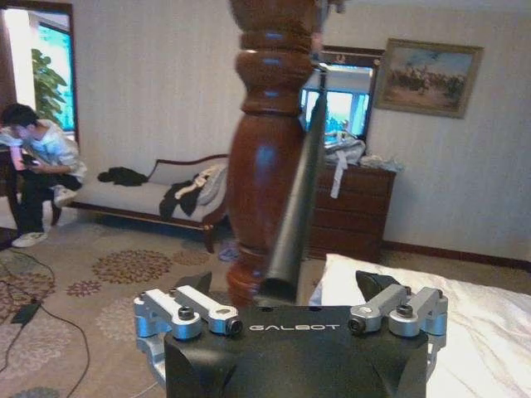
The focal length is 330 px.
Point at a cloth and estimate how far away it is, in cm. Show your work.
Pixel: (122, 176)
Opposite edges: (101, 173), (147, 180)
Size in the image = sqrt((147 - 101)**2 + (180 - 173)**2) = 47 px
Physical size ~ 48.0 cm
Distance = focal length * physical size / size in the image = 330 * 48.0 / 47 = 337.0 cm
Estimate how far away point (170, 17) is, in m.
3.196
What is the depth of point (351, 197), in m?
2.877
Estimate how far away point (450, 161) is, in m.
3.143
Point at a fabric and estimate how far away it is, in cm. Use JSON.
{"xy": [484, 361], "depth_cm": 95.3}
